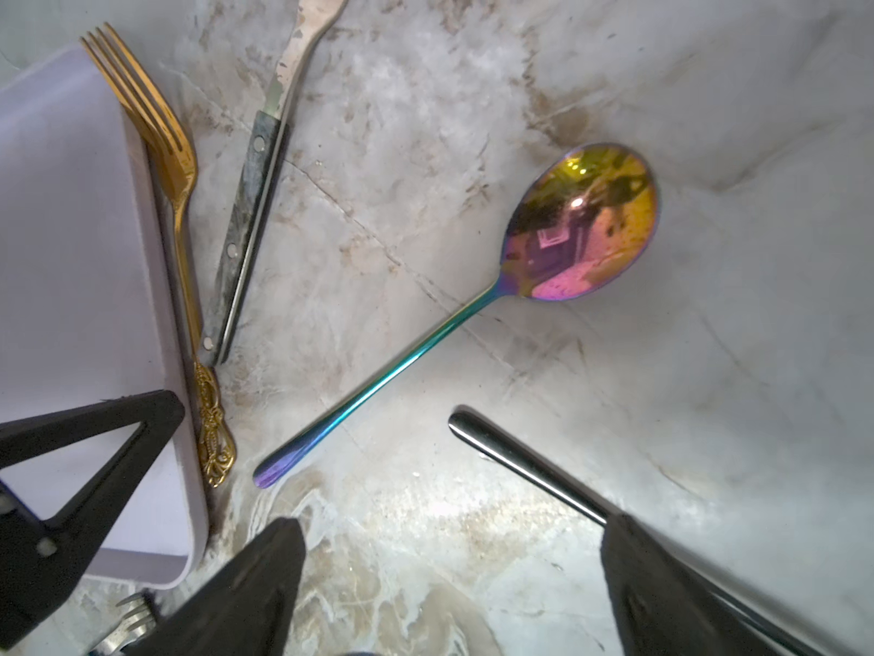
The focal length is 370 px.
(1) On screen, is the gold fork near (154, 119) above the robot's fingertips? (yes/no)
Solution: Yes.
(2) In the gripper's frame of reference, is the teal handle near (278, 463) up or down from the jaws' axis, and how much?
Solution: Down by 47 millimeters.
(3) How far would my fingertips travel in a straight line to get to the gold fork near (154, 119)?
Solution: 226 millimeters.
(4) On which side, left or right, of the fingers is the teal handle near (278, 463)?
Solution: Left.
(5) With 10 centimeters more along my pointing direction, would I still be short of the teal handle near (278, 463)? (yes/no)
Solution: No.
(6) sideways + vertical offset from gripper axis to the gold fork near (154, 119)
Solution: Left by 151 millimeters, up by 92 millimeters.
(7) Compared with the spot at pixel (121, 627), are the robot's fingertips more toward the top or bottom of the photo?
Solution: Top.
